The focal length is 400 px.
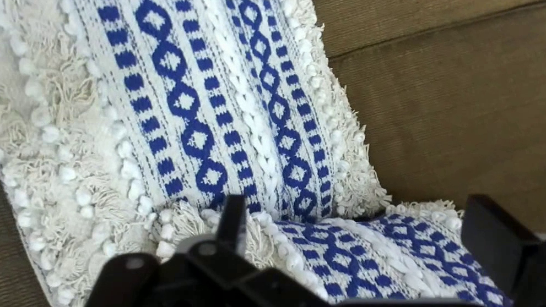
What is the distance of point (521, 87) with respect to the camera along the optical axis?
1.828 feet

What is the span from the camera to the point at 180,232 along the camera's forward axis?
372 mm

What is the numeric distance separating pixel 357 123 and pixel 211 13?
270mm

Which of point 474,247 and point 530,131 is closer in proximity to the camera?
point 474,247

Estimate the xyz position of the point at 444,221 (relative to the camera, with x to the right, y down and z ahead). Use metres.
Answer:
(0.218, 0.087, 0.510)

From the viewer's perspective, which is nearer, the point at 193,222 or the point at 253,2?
the point at 193,222

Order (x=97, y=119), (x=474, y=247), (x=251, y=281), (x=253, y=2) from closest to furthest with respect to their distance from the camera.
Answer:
(x=251, y=281) → (x=474, y=247) → (x=97, y=119) → (x=253, y=2)

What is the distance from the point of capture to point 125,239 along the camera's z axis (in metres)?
0.361

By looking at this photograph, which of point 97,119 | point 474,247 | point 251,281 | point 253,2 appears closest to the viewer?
point 251,281

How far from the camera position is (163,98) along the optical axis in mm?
393

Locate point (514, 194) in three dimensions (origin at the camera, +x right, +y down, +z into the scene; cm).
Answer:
(33.6, 5.7, 56.1)

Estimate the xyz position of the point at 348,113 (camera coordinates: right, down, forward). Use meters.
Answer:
(0.105, -0.056, 0.566)

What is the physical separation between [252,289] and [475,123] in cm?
56.5

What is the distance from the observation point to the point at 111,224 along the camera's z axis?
0.358 metres

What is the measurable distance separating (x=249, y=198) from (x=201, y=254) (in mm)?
342

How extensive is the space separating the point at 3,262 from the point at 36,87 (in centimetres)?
16.7

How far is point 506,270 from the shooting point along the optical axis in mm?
129

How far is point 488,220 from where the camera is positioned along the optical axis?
13.9cm

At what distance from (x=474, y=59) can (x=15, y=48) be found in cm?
54.8

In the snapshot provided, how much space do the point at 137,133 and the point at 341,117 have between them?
280 millimetres

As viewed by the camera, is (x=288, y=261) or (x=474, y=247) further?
(x=288, y=261)

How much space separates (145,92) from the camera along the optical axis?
1.257 feet

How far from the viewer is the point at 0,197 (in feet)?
1.279
